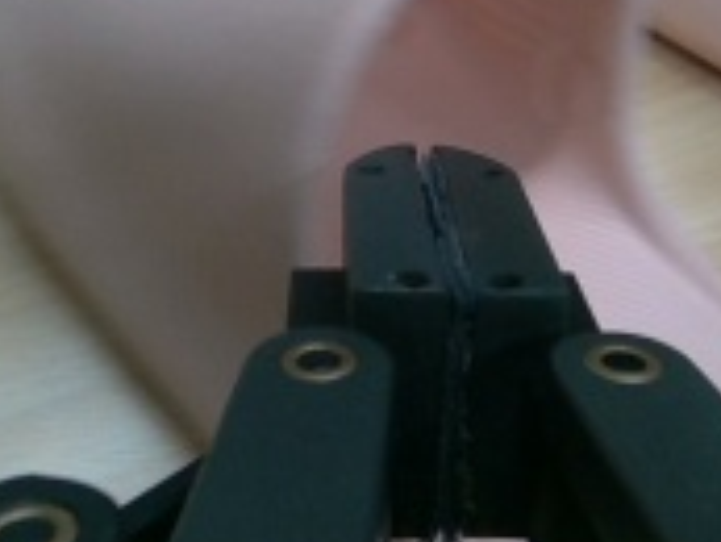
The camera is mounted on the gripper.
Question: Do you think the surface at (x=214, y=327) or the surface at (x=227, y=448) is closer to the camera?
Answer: The surface at (x=227, y=448)

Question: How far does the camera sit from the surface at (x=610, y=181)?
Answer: 7.9 inches

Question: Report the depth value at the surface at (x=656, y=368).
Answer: 3.1 inches

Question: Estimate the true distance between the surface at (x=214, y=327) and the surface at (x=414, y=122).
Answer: 2.7 inches

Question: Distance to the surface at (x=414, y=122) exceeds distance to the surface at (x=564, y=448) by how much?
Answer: 4.0 inches

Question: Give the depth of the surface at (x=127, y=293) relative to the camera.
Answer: 5.9 inches

